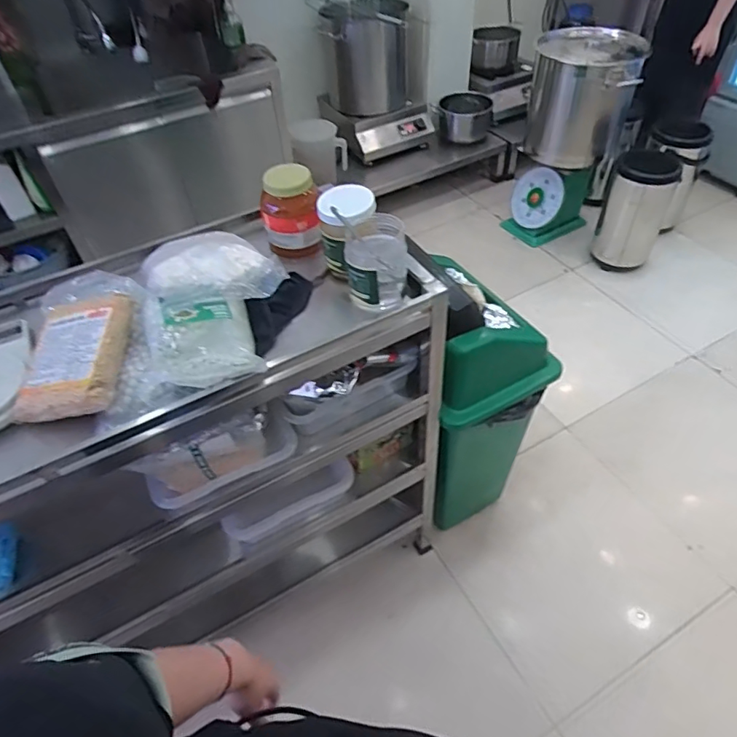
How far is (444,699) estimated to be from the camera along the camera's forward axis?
1278 millimetres

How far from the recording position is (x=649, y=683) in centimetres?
126.5

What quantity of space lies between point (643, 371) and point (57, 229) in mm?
2293

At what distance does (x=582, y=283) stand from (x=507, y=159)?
80.2cm

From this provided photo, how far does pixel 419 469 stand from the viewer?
45.72 inches

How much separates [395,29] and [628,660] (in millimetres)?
2478

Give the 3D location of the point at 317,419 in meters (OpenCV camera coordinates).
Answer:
(-0.087, 0.087, 0.917)

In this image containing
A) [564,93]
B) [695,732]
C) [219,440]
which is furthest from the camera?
[564,93]

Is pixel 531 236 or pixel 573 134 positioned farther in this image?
pixel 531 236

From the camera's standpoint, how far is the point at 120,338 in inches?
28.65

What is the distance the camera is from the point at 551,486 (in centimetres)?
156.4

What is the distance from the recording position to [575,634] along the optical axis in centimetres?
134.7

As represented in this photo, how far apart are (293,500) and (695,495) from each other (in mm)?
1230

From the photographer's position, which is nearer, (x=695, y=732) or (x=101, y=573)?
(x=101, y=573)

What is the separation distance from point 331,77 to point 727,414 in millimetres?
2169

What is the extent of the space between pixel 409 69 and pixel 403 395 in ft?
6.803

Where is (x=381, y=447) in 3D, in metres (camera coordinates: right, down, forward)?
(0.029, 0.170, 1.149)

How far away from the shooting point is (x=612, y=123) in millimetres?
2015

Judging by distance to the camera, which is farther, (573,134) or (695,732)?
(573,134)

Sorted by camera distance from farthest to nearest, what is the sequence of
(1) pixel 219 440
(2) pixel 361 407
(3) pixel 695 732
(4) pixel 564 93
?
1. (4) pixel 564 93
2. (3) pixel 695 732
3. (2) pixel 361 407
4. (1) pixel 219 440

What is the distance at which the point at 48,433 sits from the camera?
0.709 m

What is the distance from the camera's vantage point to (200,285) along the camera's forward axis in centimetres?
74.6

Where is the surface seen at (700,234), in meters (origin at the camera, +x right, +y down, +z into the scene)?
(1.472, -0.596, 2.364)
